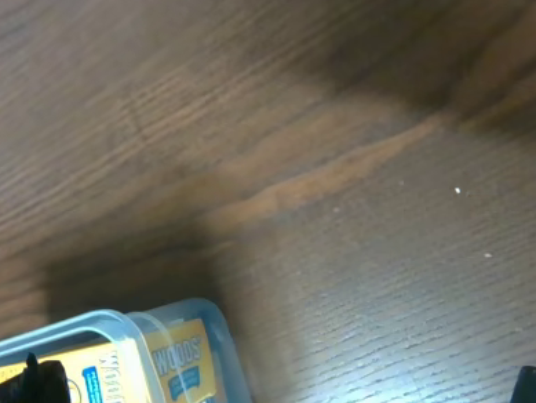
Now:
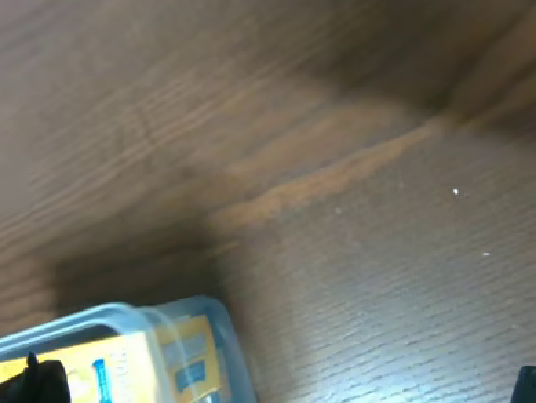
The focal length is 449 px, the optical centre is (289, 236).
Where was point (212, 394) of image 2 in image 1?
[208, 399]
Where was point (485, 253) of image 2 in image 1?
[487, 254]
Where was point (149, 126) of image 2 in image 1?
[141, 123]
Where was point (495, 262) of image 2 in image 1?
[498, 264]
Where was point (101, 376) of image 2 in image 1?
[91, 384]
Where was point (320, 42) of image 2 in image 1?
[317, 35]
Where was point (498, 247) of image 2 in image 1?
[500, 248]
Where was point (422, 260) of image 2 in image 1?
[422, 261]
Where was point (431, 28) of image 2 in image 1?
[432, 21]
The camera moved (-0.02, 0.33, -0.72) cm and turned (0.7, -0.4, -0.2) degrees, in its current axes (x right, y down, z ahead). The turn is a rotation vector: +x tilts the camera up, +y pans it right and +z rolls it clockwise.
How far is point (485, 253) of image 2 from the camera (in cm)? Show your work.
Match in image 1: (487, 254)
Lens distortion: small
Without the rotation = (487, 254) rotated by (-0.7, 0.4, 0.2) degrees = (491, 260)
Shift in y = 260 - 253 = 7 px, too small to triangulate
Depth ≈ 22.8 cm
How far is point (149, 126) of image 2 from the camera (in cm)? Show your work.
Match in image 1: (141, 123)
Lens distortion: small
Without the rotation = (141, 123) rotated by (-0.7, 0.4, 0.2) degrees = (145, 129)
Shift in x = 145 - 149 = -4 px, too small to triangulate
Depth ≈ 28.5 cm
